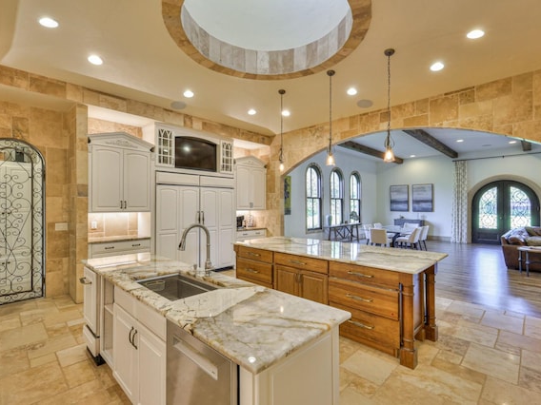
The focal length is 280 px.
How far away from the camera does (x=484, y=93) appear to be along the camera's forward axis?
11.9 feet

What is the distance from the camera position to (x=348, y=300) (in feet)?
8.82

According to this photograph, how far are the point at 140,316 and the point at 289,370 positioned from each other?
38.5 inches

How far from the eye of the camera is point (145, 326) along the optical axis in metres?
1.58

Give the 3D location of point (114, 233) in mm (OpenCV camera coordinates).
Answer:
(-2543, 506, 4544)

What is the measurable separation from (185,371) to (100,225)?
387 centimetres

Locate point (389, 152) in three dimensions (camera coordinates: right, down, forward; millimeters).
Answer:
(1308, -552, 3098)

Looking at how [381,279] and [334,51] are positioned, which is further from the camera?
[334,51]

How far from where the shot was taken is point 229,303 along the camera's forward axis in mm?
1521

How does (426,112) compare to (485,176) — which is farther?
(485,176)

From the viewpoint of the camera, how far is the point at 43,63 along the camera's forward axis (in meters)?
3.18

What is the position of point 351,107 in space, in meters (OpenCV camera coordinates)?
(1.33, -1.55, 4.59)

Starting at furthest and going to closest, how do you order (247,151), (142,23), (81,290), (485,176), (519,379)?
1. (485,176)
2. (247,151)
3. (81,290)
4. (142,23)
5. (519,379)

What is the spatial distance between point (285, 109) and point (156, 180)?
248 cm

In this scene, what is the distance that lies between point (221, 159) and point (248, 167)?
28.2 inches

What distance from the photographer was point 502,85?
3.50 meters

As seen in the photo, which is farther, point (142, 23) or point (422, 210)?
point (422, 210)

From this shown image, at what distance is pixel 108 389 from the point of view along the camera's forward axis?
207cm

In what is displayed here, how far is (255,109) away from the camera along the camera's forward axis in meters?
4.85

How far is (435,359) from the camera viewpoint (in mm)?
2469

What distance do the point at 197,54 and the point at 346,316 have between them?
304cm

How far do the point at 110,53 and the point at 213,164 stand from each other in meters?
2.62

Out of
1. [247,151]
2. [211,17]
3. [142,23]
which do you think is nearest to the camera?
[142,23]
